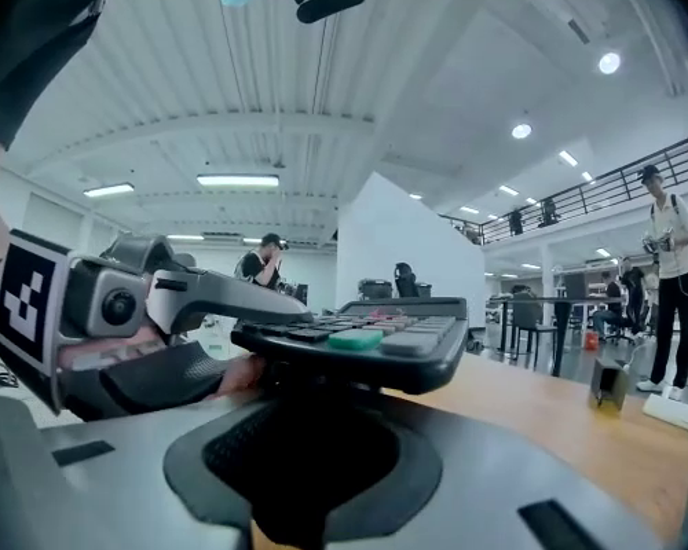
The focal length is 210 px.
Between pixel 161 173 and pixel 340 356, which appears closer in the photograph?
pixel 340 356

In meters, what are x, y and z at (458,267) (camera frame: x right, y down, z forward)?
(2.702, -0.190, 4.687)

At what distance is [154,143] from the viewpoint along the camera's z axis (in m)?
1.781

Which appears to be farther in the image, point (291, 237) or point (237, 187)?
point (291, 237)

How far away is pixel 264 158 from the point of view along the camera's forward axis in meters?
2.586

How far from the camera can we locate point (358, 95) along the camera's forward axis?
1.704 m

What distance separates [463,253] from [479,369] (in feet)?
16.195

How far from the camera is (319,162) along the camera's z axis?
2.803 metres

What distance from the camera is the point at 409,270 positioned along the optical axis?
2.284 metres

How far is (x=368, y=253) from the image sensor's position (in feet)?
12.254

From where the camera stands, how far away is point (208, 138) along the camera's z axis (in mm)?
1994

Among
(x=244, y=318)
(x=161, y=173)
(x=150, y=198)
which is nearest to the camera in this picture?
(x=244, y=318)

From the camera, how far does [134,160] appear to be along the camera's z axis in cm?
191.0

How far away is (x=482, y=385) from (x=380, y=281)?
3.023 meters

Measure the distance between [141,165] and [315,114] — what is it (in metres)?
2.794

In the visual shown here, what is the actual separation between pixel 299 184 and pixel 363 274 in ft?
6.266

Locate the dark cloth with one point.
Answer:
(302,466)

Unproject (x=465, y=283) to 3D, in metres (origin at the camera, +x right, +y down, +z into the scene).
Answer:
(2.899, 0.191, 4.697)
